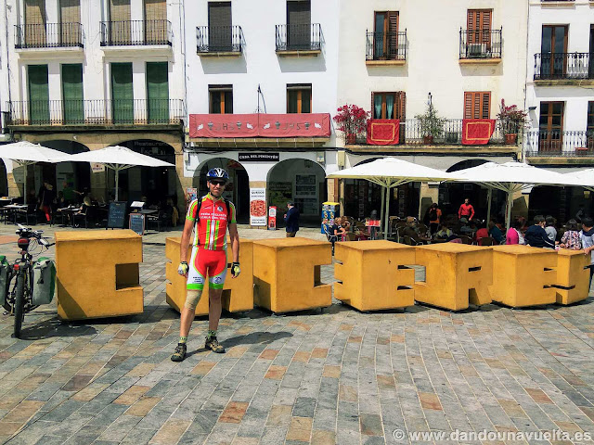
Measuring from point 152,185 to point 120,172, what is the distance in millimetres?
1650

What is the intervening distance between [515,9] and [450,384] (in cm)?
2082

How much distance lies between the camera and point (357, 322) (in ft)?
24.3

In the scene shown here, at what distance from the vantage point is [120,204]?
18.2m

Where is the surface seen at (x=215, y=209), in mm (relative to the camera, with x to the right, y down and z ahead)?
(-899, -139, 5809)

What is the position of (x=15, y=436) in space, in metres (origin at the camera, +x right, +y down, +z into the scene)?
(-2.07, 1.57, 3.85)

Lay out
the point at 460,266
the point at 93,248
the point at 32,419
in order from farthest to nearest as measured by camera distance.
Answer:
the point at 460,266 > the point at 93,248 > the point at 32,419

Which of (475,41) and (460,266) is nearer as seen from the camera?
(460,266)

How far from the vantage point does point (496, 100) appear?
22.0 m

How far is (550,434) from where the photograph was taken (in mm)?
4176

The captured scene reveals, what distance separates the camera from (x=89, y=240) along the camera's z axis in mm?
6590

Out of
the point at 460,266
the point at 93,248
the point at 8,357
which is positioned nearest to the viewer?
the point at 8,357

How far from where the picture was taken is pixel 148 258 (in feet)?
42.3

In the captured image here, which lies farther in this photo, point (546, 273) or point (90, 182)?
point (90, 182)

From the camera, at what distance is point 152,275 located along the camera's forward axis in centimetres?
1053

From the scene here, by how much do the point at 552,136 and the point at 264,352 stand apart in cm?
2008

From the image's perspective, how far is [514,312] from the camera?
837 centimetres

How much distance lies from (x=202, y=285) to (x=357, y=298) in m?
2.93

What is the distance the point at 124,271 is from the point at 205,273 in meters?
2.12

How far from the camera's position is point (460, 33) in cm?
2178

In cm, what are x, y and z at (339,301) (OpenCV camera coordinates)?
(70, 132, 870)

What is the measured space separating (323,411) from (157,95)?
21070mm

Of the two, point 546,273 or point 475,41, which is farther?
point 475,41
